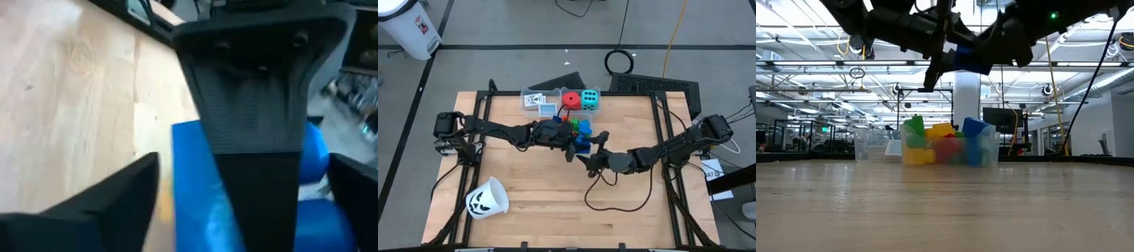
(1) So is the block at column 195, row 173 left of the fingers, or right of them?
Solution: Left.
